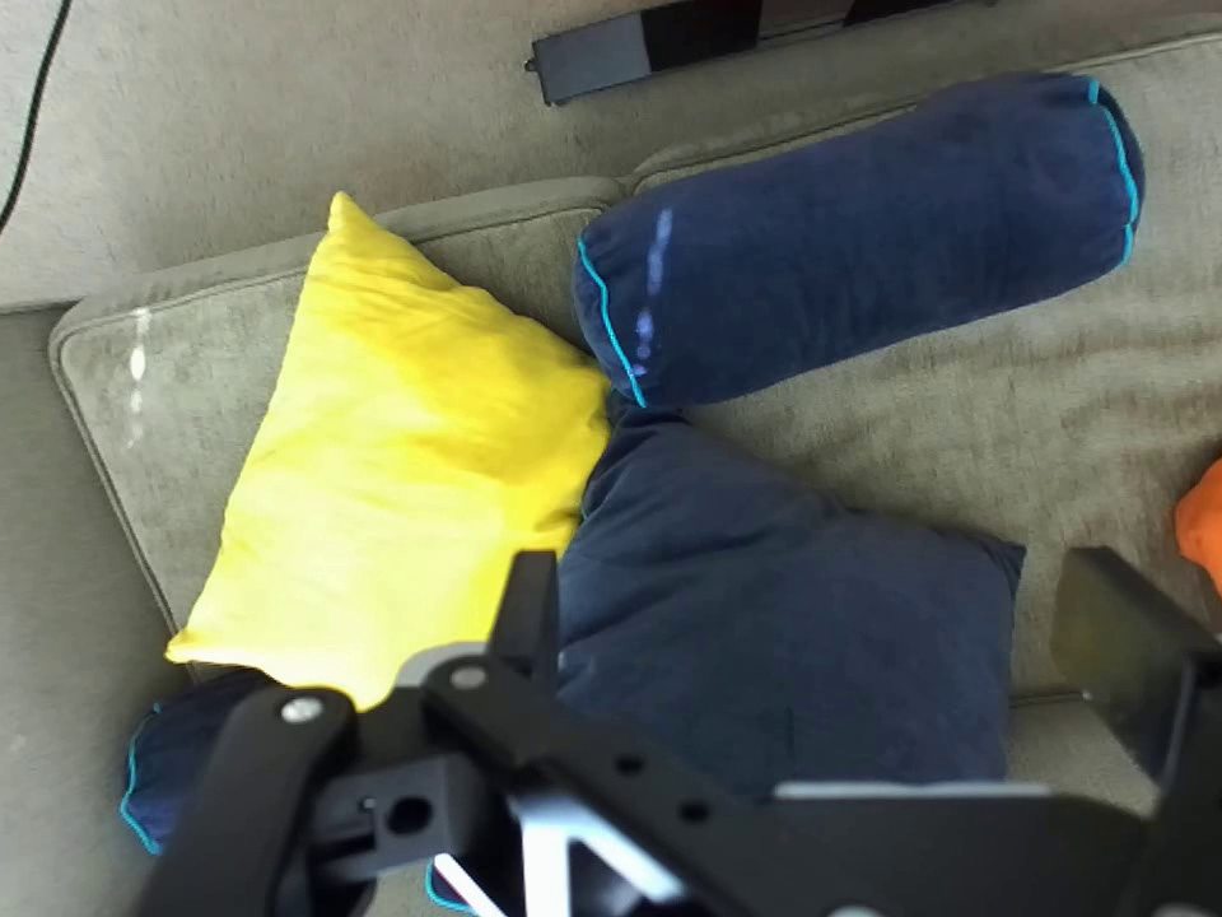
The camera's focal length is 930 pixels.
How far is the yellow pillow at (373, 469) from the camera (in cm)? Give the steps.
True size ≈ 28.3 cm
Endpoints: (260, 428), (566, 540)
Size in the image = sqrt((566 - 260)^2 + (540 - 428)^2) = 326 px
Distance = focal length * true size / size in the image = 930 * 28.3 / 326 = 80.7 cm
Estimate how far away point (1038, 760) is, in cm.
85.0
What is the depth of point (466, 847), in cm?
11.5
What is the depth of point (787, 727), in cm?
64.5
